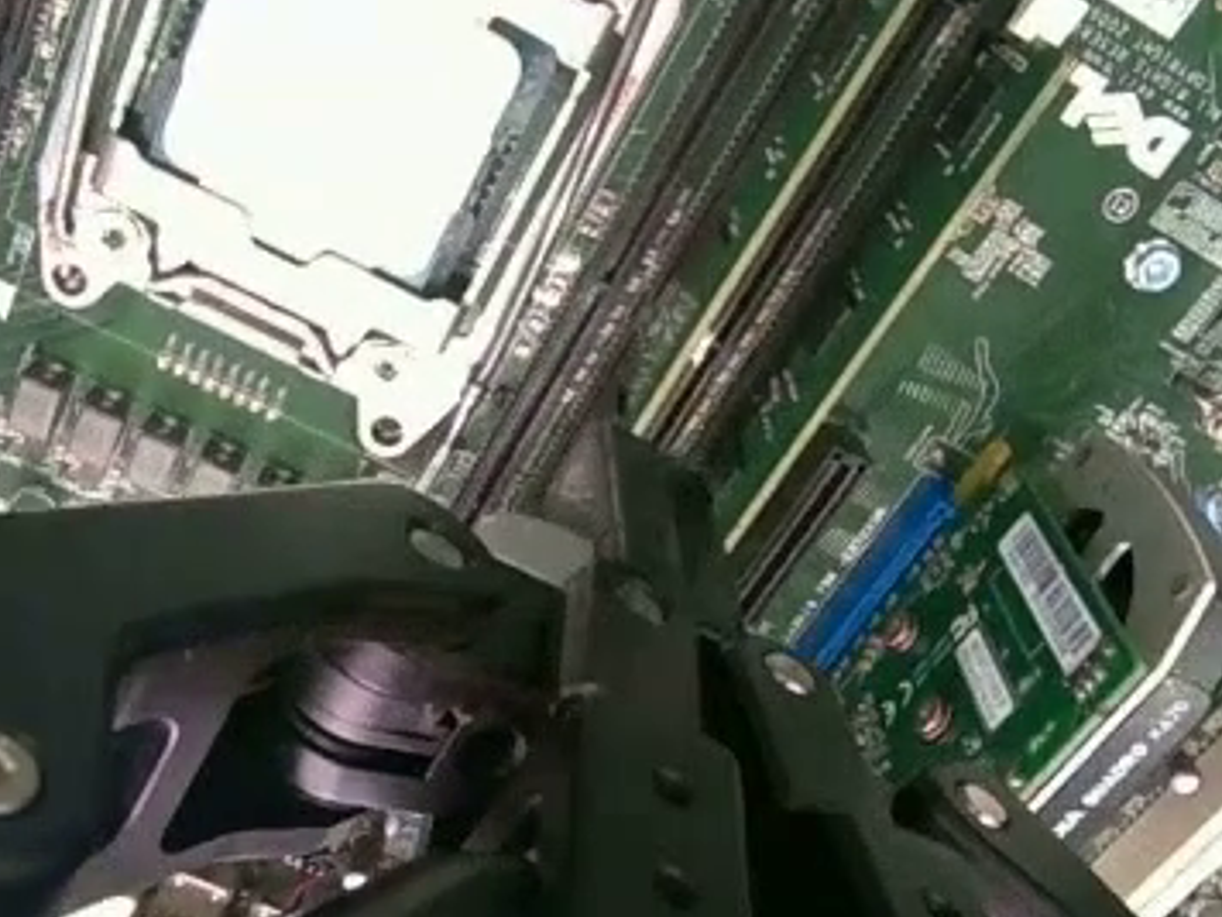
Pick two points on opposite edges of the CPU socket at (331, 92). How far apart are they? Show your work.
Real size ≈ 7.7 cm
Endpoints: (81, 20), (599, 169)
Apparent size = √((599 − 81)² + (169 − 20)²) = 539 px
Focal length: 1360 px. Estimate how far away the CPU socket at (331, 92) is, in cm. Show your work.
Distance = focal length × real size ÷ apparent size = 1360 × 7.7 ÷ 539 = 19.4 cm
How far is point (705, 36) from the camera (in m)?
0.193
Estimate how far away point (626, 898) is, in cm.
8.1
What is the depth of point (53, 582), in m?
0.088
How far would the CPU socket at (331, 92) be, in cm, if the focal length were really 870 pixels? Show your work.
Distance = focal length × real size ÷ apparent size = 870 × 7.7 ÷ 539 = 12.4 cm
